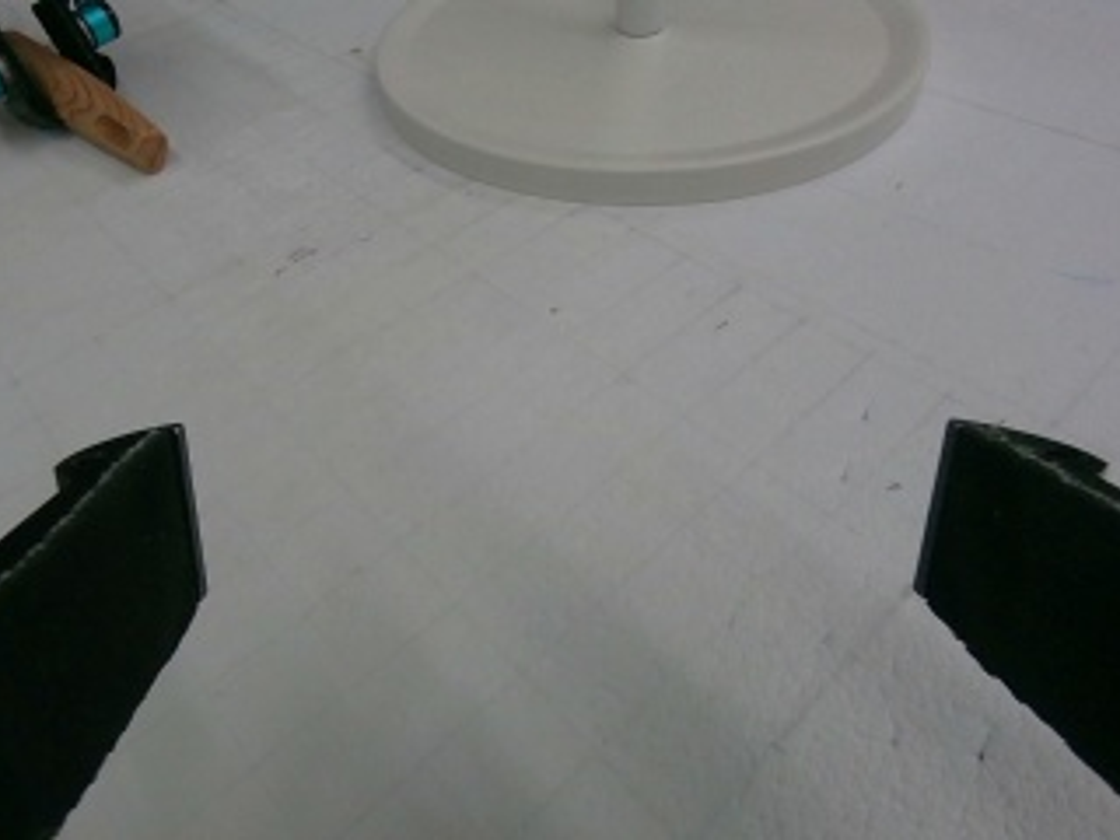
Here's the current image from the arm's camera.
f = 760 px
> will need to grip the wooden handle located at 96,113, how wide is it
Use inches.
0.8 inches
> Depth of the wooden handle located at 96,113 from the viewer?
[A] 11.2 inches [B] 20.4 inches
A
